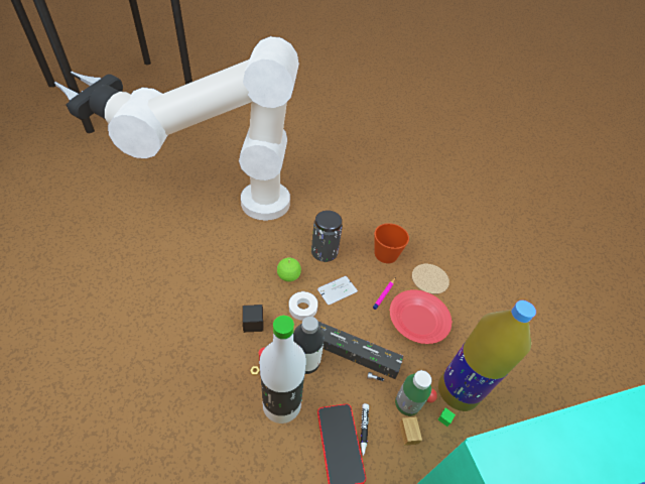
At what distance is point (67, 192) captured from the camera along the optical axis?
1.153m

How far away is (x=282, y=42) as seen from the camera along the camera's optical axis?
0.885m

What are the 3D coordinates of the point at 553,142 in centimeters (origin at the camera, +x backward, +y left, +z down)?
(-155.7, -89.9, -38.6)

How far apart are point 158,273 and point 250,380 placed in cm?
36.6

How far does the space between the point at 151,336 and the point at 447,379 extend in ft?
2.067

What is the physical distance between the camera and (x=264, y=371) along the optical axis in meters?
0.640

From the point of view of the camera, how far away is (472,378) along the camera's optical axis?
72.5cm

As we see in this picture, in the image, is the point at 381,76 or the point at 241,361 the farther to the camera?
the point at 381,76

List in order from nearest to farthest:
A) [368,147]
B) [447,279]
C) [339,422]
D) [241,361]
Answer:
[339,422] → [241,361] → [447,279] → [368,147]

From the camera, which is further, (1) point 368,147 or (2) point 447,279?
(1) point 368,147

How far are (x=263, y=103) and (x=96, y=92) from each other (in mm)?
368

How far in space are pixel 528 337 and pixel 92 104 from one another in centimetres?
98.8

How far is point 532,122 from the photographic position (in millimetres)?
1651

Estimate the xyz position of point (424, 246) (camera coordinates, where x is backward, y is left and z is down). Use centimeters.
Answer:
(-112.2, -28.7, 1.3)

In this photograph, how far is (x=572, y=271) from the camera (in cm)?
110.3

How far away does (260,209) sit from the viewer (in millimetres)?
1119

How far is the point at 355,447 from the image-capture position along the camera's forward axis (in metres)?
0.746

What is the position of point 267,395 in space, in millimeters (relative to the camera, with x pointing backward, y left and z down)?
(-694, 95, 266)

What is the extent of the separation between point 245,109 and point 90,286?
891 mm

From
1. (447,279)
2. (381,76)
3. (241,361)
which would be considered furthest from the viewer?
(381,76)

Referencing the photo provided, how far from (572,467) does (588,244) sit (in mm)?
869

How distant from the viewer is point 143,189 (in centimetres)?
118.8

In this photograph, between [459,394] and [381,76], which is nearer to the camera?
[459,394]
